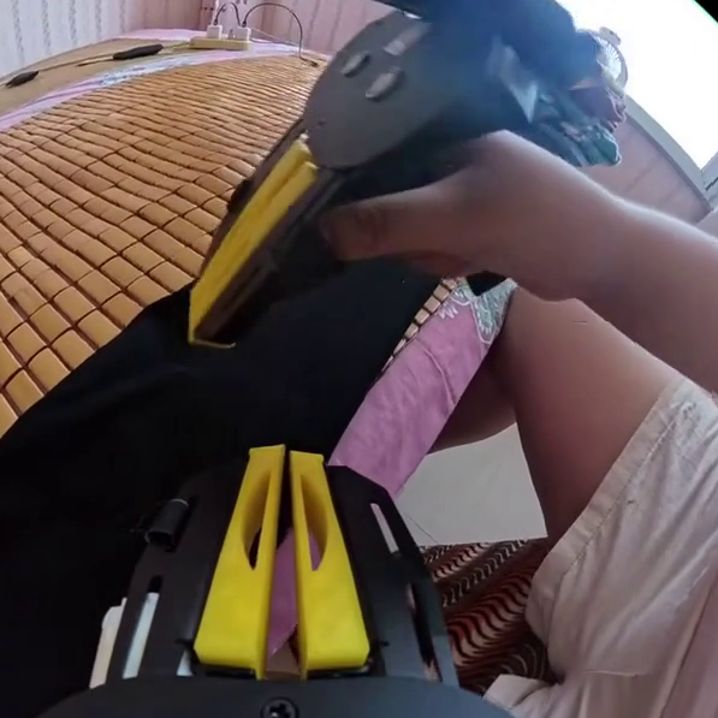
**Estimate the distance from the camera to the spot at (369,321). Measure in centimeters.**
42.1 cm

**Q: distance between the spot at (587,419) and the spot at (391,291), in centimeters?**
29.5 cm

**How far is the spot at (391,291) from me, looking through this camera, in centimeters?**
46.8 cm

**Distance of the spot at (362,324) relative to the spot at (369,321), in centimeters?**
1.2 cm

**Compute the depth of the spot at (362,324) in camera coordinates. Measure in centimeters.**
41.4 cm

